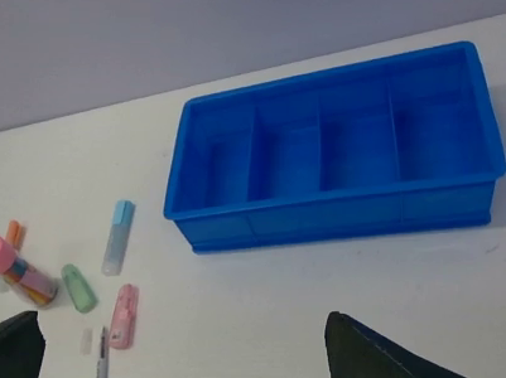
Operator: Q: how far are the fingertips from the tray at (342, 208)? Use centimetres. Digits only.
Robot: 40.5
